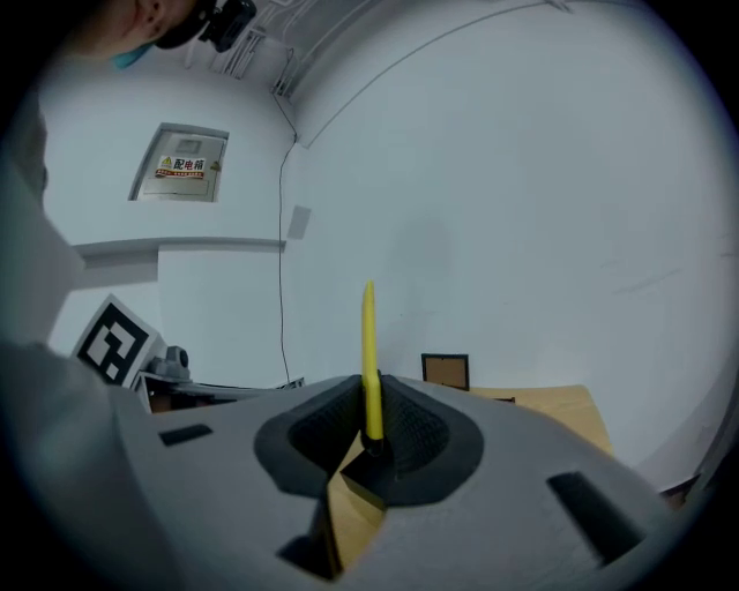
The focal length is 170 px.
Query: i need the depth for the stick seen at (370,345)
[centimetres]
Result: 11.1
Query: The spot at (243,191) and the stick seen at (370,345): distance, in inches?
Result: 43.8
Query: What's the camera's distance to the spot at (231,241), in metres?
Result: 0.722
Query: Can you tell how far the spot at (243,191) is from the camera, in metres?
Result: 0.750
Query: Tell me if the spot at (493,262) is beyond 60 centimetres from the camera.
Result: No
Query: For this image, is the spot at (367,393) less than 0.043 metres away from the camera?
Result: No
